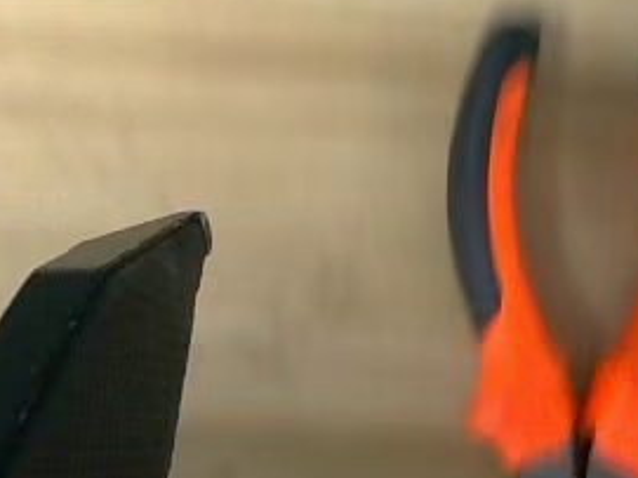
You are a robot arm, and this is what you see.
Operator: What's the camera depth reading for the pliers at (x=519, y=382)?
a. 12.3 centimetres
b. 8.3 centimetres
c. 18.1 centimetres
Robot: c
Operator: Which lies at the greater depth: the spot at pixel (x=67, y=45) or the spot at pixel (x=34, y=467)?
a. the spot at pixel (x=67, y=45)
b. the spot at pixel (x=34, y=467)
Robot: a
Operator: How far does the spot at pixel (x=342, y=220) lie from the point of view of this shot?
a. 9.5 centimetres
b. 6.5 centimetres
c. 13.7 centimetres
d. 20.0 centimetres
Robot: d
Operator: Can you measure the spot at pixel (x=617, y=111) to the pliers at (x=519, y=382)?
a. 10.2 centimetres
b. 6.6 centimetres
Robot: b
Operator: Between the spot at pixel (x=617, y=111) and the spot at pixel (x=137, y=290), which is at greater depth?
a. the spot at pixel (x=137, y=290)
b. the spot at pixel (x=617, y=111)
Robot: b
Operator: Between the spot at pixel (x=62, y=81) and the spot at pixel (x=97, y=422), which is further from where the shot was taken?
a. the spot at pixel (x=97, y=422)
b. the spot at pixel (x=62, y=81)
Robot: b
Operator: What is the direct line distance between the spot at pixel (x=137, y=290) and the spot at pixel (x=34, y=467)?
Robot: 2.1 centimetres
